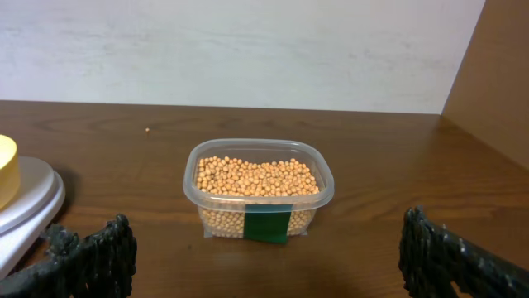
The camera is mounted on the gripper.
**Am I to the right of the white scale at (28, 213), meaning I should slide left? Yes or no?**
Yes

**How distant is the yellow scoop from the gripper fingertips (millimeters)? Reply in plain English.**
It measures 299 millimetres.

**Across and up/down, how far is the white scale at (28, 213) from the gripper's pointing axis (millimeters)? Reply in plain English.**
It's 235 millimetres left and 100 millimetres down in the gripper's frame.

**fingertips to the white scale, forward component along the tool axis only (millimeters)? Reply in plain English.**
141 millimetres from the fingertips.

